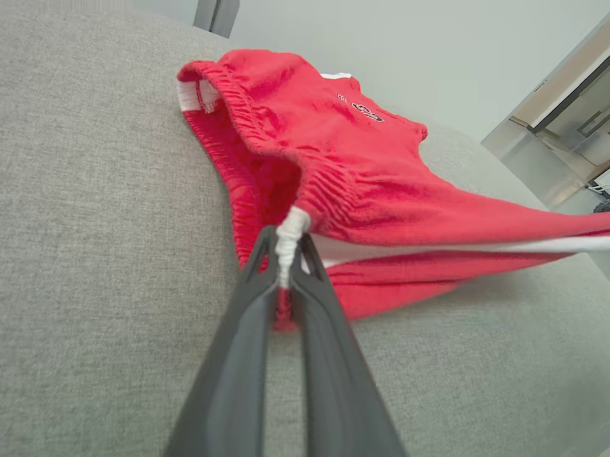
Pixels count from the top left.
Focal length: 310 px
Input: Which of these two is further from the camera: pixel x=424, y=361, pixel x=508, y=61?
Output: Pixel x=508, y=61
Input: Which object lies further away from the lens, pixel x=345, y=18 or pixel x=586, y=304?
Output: Pixel x=345, y=18
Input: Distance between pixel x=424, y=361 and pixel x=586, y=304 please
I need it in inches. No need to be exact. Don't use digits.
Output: Eleven inches
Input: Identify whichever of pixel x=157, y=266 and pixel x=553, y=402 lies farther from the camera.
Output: Pixel x=553, y=402
